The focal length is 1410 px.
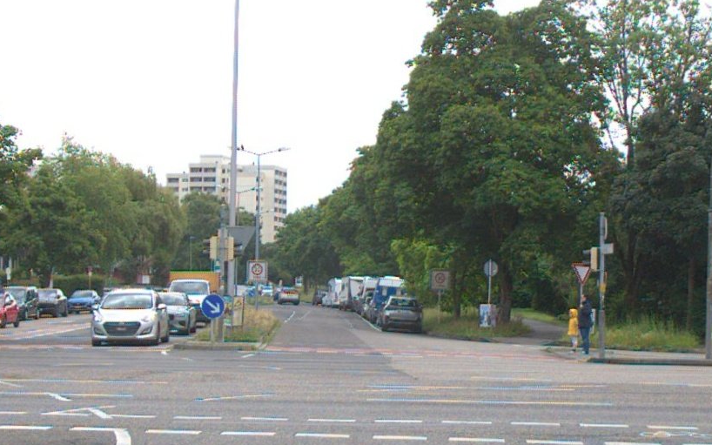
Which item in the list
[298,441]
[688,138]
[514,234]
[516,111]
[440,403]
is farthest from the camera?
[516,111]

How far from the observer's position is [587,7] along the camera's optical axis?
59262mm

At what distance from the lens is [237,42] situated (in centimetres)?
4322

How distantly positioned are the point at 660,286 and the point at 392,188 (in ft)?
37.9

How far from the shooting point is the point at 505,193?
58.7 meters

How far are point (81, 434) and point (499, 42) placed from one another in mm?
47689

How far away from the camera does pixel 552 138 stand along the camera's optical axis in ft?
188

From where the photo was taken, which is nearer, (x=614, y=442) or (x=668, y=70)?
(x=614, y=442)

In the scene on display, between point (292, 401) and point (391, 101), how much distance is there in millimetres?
44129

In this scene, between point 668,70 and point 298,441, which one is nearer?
point 298,441

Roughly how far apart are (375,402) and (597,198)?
40522 mm

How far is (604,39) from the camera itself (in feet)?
200

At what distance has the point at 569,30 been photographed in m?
58.7

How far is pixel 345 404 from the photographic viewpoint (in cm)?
1704

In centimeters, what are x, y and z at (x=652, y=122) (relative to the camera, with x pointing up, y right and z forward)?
(362, 1122, 5358)

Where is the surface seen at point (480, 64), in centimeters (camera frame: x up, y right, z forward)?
(612, 505, 5772)

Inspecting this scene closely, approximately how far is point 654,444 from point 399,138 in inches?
1798

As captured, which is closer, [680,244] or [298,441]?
[298,441]

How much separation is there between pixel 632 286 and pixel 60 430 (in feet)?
164

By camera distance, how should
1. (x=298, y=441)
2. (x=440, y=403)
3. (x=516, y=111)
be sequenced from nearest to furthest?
(x=298, y=441)
(x=440, y=403)
(x=516, y=111)

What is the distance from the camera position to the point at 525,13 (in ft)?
190

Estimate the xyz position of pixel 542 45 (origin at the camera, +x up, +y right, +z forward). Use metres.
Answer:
(6.96, 7.73, 58.58)

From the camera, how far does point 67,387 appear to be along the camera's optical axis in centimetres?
1972
